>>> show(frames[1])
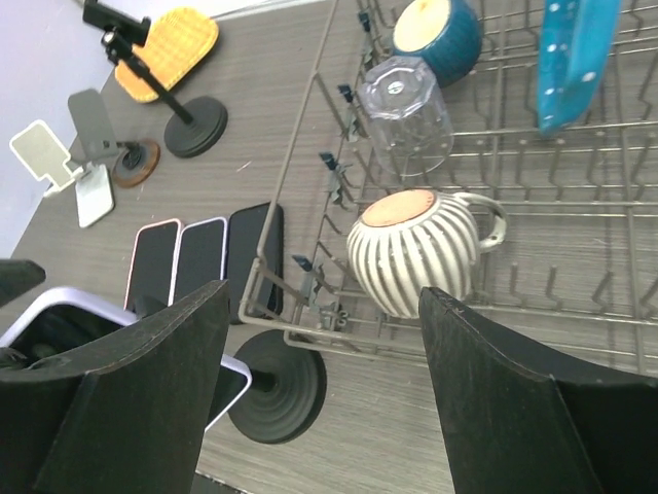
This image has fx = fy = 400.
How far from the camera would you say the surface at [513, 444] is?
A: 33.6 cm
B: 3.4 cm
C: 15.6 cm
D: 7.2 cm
D

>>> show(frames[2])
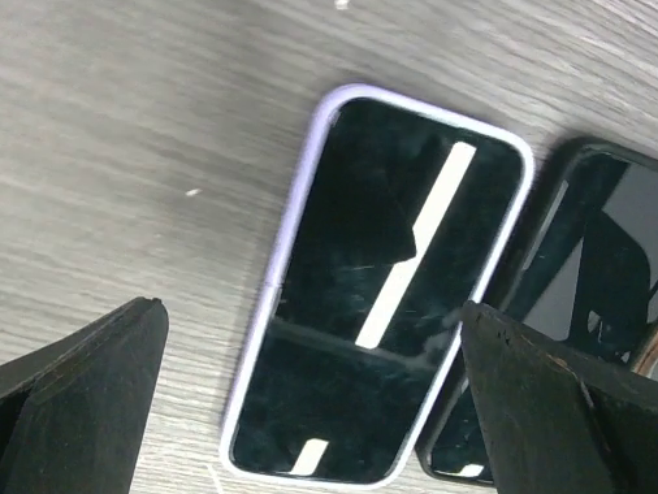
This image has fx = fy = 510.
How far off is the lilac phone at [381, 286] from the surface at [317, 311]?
2.4 cm

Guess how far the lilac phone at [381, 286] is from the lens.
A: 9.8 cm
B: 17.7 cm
B

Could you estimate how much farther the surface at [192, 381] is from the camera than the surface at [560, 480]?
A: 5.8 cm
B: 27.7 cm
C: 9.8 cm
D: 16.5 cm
C

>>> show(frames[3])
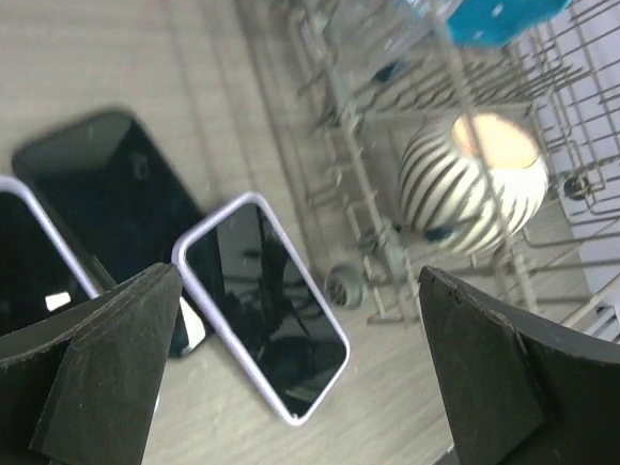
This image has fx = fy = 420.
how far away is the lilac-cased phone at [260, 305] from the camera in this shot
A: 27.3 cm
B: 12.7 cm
A

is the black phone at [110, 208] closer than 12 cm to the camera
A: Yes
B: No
B

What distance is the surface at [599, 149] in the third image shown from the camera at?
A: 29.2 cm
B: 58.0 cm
B

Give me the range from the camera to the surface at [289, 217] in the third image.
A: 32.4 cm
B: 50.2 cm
A

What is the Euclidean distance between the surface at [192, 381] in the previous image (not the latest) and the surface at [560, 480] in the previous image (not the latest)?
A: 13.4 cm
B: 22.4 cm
A

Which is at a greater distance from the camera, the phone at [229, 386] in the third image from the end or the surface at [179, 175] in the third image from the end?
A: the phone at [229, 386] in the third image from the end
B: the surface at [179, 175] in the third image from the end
B

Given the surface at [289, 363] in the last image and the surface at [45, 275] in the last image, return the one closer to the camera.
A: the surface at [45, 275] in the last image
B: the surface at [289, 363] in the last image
A

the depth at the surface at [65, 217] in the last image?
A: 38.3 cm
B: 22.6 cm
B

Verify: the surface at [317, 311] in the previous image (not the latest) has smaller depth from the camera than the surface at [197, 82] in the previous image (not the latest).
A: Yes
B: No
B

